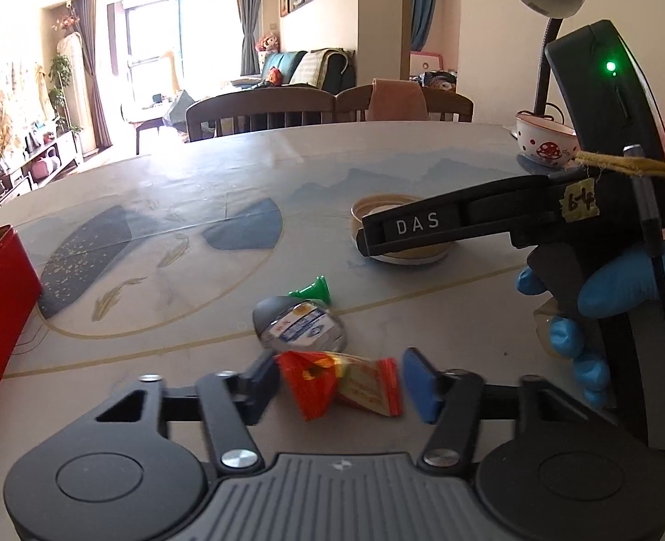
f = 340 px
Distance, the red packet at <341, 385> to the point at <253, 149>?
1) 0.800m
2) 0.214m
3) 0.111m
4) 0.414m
4
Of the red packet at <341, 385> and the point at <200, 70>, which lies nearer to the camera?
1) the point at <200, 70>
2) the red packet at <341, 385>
2
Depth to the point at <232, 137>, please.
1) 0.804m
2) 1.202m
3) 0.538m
3
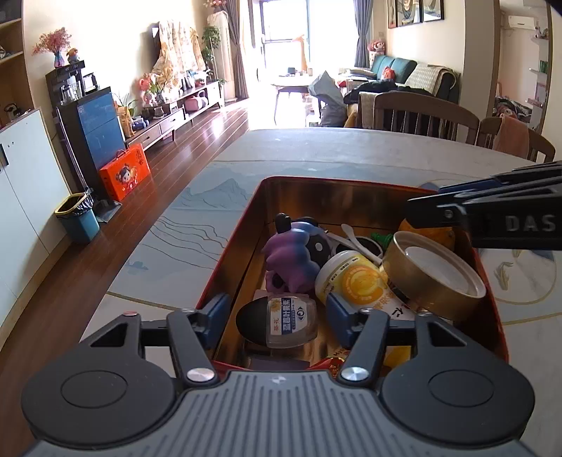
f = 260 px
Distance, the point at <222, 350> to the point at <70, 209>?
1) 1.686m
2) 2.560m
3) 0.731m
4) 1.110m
1
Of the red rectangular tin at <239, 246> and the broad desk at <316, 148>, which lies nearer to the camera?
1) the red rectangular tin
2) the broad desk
1
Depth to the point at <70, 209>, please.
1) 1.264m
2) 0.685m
1
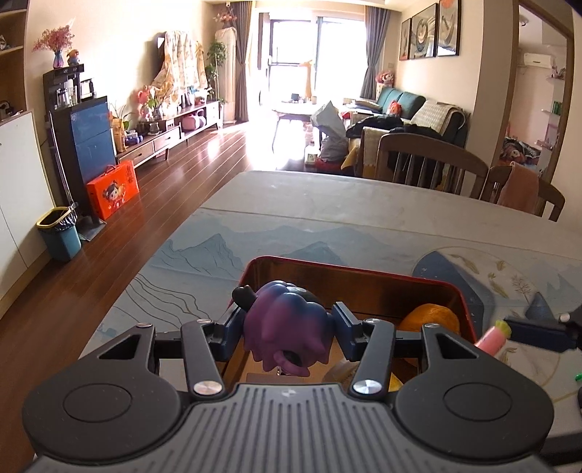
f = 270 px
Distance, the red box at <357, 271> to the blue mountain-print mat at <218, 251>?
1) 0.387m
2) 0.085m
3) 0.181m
3
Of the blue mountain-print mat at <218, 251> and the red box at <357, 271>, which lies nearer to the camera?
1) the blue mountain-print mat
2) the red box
2
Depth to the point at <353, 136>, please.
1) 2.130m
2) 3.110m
1
